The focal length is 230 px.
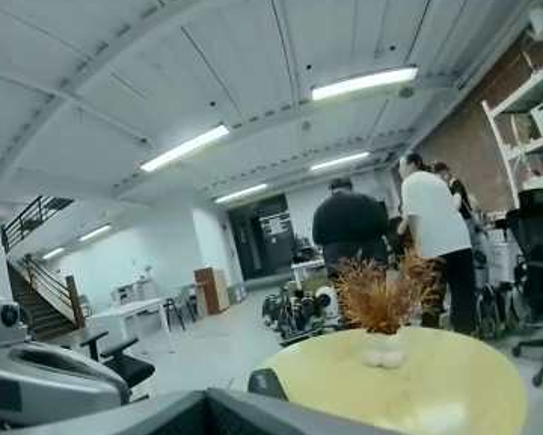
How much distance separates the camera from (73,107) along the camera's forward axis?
5.479ft

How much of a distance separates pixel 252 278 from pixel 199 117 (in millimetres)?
3516

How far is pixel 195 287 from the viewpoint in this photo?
401.0cm

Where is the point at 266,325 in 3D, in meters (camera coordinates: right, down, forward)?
(-0.019, 1.508, 3.011)

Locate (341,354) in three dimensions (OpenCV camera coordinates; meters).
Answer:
(0.207, 0.349, 0.549)

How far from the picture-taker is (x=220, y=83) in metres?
2.370

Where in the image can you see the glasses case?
(267, 382)

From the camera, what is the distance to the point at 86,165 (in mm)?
2608

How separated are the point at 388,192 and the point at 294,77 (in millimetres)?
4048

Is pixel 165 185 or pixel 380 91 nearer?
pixel 380 91

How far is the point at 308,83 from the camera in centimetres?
279.5

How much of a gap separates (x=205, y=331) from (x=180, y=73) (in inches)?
132.71

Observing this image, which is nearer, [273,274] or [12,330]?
[12,330]

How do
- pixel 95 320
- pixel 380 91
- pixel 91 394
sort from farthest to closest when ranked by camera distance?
1. pixel 380 91
2. pixel 95 320
3. pixel 91 394

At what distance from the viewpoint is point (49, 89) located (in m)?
1.194

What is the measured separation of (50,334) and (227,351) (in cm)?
379.7

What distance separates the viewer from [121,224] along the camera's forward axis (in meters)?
4.486

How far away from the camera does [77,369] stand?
0.101 metres
